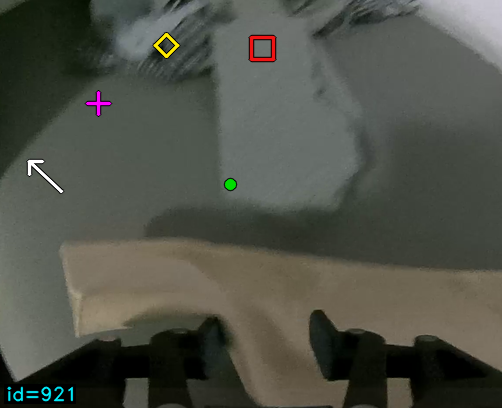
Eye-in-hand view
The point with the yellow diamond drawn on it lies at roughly 343 mm from the camera.
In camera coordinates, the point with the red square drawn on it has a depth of 308 mm.
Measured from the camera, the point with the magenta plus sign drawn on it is 340 mm away.
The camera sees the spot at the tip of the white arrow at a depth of 298 mm.
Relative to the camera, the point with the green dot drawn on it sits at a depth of 262 mm.
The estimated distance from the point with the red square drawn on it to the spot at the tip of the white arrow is 274 mm.
